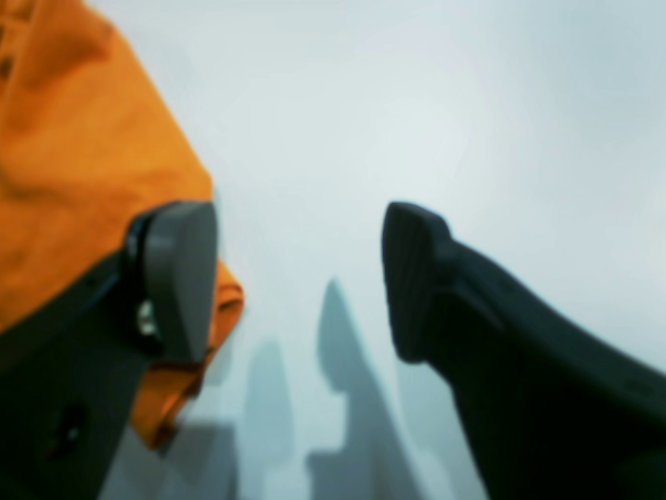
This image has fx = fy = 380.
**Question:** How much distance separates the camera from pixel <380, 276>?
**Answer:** Somewhere near 170mm.

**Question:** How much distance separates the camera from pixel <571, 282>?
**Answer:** Somewhere near 154mm.

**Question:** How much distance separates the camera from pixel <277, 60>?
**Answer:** Somewhere near 219mm.

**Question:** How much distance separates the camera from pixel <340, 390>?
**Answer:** Somewhere near 161mm.

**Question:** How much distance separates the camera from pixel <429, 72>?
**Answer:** Somewhere near 194mm.

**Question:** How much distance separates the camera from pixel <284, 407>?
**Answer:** Somewhere near 164mm.

